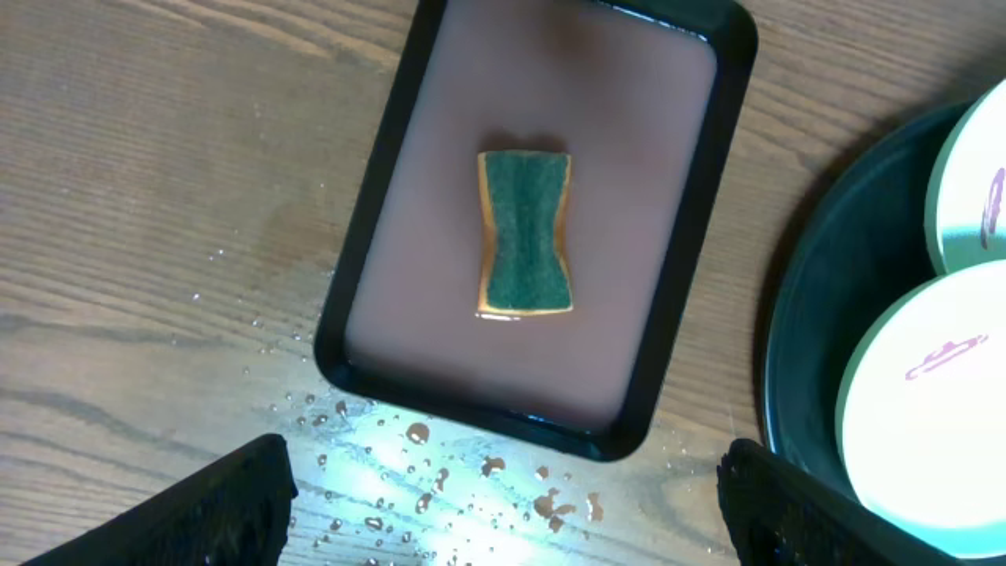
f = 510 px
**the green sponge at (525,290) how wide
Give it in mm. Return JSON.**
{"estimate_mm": 45}

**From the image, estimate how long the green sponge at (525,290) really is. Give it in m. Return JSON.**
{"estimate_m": 0.092}

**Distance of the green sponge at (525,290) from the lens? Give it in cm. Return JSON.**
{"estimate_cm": 28.7}

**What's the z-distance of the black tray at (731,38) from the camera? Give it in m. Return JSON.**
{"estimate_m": 0.316}

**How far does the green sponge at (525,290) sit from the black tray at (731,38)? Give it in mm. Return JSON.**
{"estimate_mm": 206}

